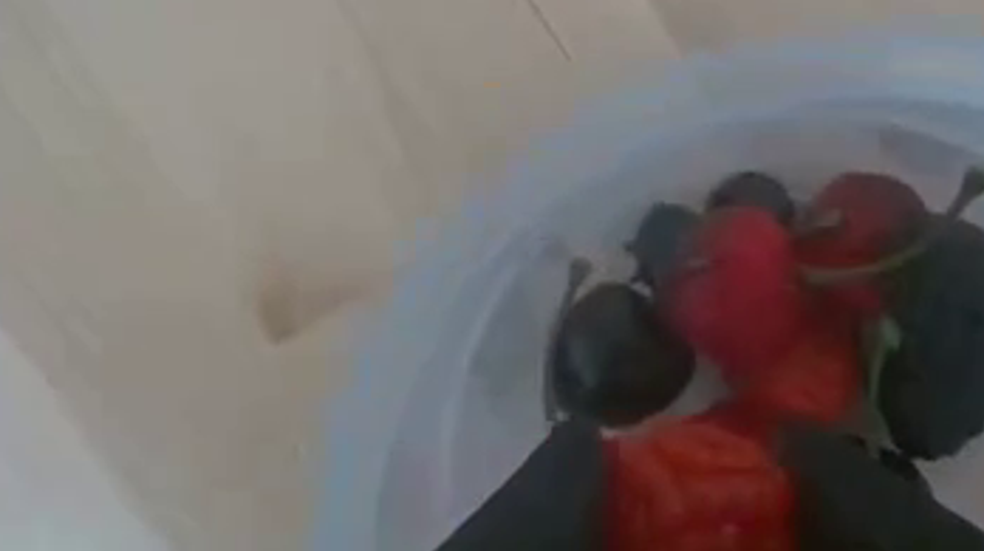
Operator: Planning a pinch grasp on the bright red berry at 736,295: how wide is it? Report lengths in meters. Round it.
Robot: 0.02 meters
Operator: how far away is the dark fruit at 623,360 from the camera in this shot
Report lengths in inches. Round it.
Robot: 6 inches
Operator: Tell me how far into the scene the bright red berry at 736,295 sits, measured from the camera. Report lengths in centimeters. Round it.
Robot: 14 centimeters
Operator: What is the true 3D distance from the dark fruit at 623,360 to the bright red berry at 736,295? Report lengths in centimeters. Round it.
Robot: 2 centimeters
